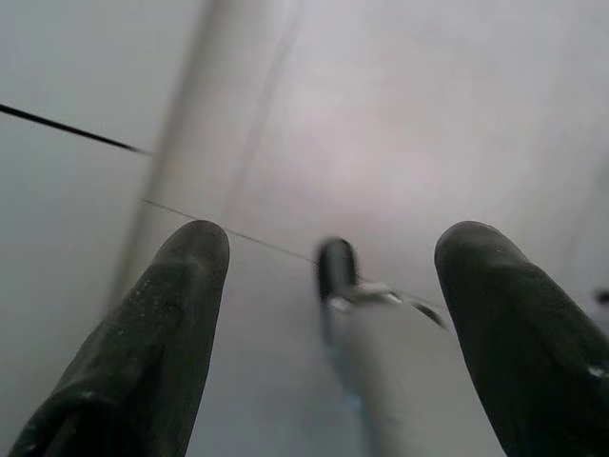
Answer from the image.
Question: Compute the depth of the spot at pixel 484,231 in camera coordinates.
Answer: Its depth is about 9.5 centimeters.

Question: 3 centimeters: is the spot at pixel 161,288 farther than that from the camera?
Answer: yes

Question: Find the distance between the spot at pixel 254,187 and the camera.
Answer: Its depth is about 63.8 centimeters.

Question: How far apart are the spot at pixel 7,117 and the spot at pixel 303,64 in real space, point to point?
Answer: ~43.1 centimeters

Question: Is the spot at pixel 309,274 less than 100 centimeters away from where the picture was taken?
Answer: yes

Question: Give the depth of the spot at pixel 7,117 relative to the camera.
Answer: Roughly 31.0 centimeters from the viewpoint.

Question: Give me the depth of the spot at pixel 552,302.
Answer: Its depth is about 6.6 centimeters.

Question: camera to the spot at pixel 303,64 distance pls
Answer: Close to 62.6 centimeters.

